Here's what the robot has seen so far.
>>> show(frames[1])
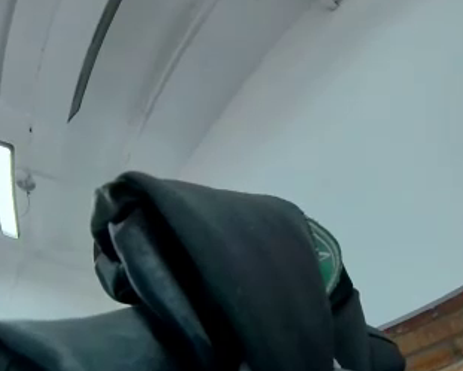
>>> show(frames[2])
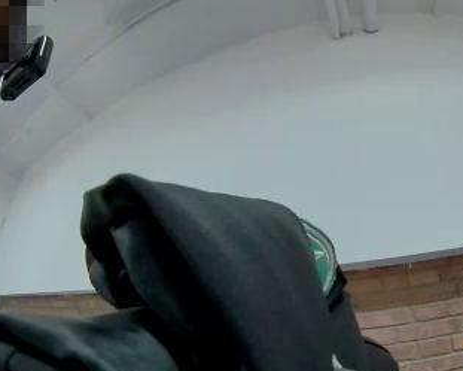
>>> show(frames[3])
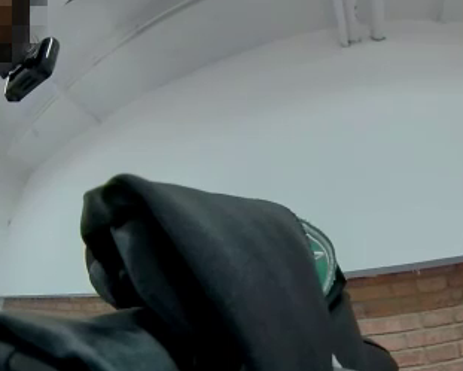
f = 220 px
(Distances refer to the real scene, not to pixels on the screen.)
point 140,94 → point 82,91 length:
54.6 centimetres.
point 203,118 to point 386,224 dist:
110.1 centimetres.
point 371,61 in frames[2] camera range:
102.6 centimetres.
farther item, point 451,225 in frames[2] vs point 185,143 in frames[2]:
Point 185,143 in frames[2].
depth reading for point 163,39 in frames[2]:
160.2 centimetres.
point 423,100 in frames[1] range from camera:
50.2 centimetres.
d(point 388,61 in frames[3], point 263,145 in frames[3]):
86.4 centimetres.
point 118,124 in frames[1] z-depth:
173.7 centimetres.
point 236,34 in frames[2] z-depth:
158.8 centimetres.
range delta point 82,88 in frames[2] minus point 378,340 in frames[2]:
134.9 centimetres.
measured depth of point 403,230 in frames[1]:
41.8 centimetres.
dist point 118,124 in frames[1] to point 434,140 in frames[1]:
192.4 centimetres.
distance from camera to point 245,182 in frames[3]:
94.3 centimetres.
